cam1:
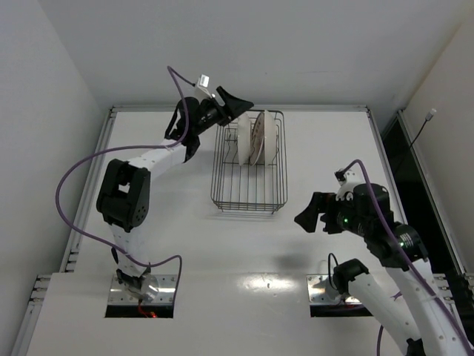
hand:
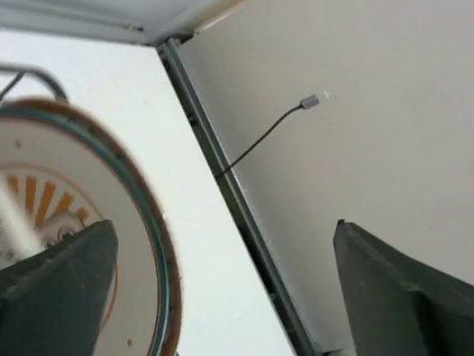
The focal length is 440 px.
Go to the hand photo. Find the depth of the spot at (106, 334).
24.4cm
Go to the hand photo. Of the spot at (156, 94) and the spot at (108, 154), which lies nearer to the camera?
The spot at (108, 154)
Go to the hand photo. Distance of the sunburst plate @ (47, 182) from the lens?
25.0cm
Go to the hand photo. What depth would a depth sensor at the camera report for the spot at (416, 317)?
7.8cm
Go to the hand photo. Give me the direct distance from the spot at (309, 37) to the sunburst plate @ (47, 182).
70.0cm
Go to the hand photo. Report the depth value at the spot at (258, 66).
90.0cm
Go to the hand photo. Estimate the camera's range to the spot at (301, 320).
96.7cm
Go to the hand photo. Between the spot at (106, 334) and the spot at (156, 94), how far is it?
49.6cm
